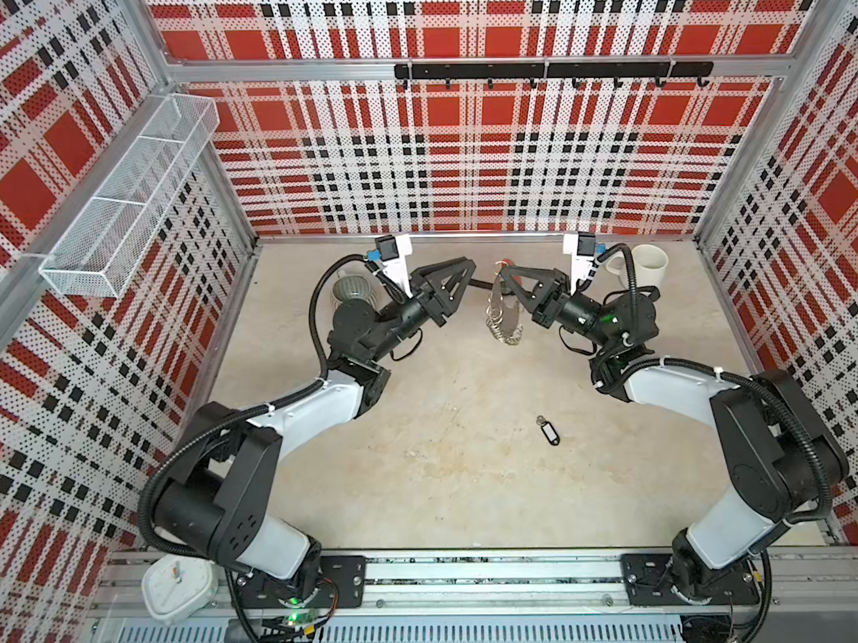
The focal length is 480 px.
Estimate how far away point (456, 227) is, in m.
1.30
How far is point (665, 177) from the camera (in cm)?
116.0
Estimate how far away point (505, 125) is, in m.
1.06
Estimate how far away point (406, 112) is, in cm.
102.7
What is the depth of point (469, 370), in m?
0.99
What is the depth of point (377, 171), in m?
1.16
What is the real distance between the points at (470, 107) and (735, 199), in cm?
66.9
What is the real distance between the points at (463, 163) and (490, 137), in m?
0.09
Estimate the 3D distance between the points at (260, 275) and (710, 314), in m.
1.07
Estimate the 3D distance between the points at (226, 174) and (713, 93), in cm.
108.9
